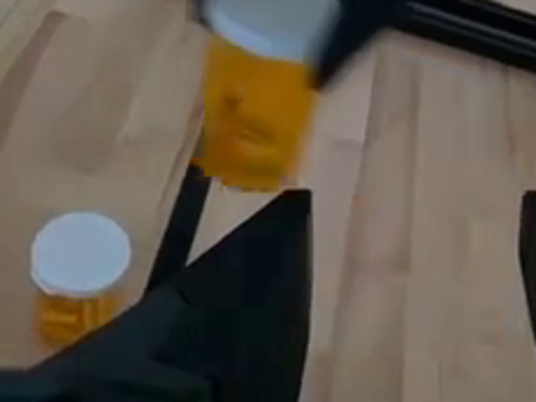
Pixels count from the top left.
Holding the camera still, in which sideways direction must the white cap at (82, 245) be moved to be centred in the image?
1: right
2: left
=> 1
Is the 7.3 centimeters finger gap wide enough to fit the white cap at (82, 245)?
1: Yes
2: No
=> 1
